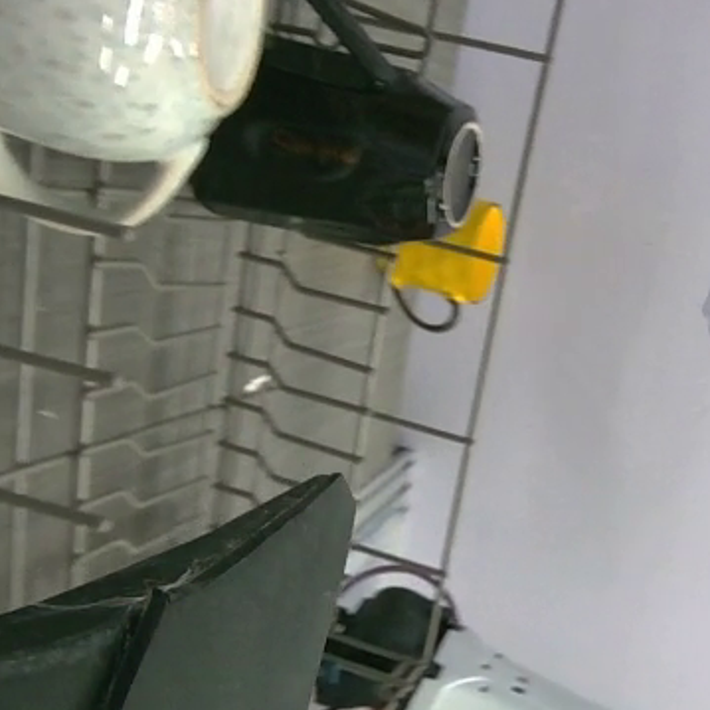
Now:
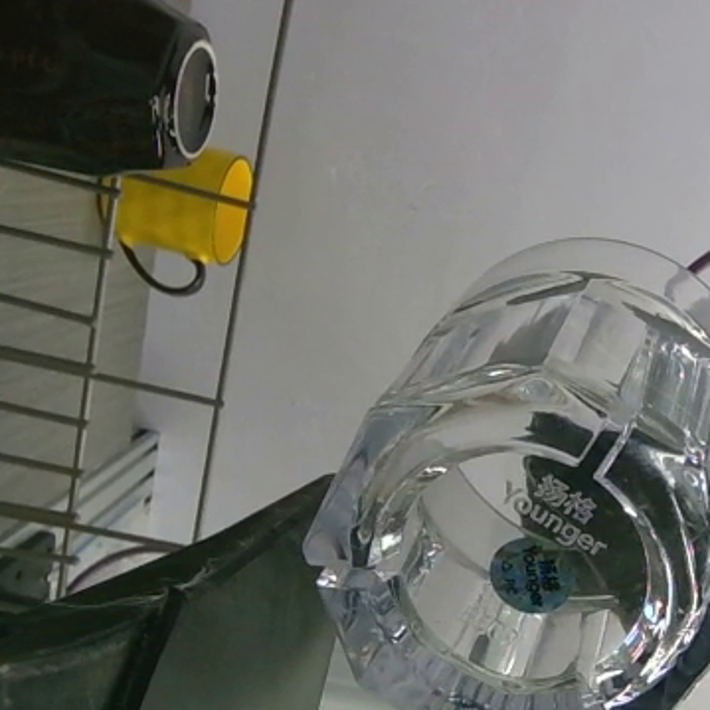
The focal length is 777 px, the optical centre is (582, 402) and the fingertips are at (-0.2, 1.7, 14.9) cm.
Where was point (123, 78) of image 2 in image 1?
[406, 161]
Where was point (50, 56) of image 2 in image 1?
[349, 149]
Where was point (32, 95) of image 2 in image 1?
[333, 182]
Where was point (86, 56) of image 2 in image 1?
[376, 145]
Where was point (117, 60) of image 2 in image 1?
[401, 145]
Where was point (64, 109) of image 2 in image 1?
[358, 193]
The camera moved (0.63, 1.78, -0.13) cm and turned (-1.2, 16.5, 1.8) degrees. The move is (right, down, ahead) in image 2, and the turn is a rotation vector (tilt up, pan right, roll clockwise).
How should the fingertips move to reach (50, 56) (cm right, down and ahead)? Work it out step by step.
In image 1: (349, 149)
Lens distortion: small
With the camera's turn undone = (349, 149) rotated by (1.2, -16.5, -1.8) degrees = (61, 104)
Disparity in y = 104 - 56 = 48 px
Pixels from centre = 104 - 402 = -298 px
Depth = (focal length · move down - pixels from centre · move ahead) / disparity = (777 · 1.78 - (-298) · (-0.13)) / 48 = (1383.06 - 38.74) / 48 = 1344.32 / 48 = 28.0 cm
Right of the camera ≈ -19.5 cm
Down from the camera ≈ -12.6 cm
Offset = (right, down, depth) - fingertips = (-19.5, -12.6, 28.0) - (-0.2, 1.7, 14.9) = (-19.3, -14.3, 13.1) cm
Would the fingertips close on that exact spot? no
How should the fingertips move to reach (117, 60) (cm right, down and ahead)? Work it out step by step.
In image 1: (401, 145)
Lens distortion: too large to triangulate
Depth by eye ≈ 27.5 cm
Right of the camera ≈ -16.7 cm
Down from the camera ≈ -12.3 cm
Offset = (right, down, depth) - fingertips = (-16.7, -12.3, 27.5) - (-0.2, 1.7, 14.9) = (-16.5, -14.0, 12.6) cm
Would the fingertips close on that exact spot? no
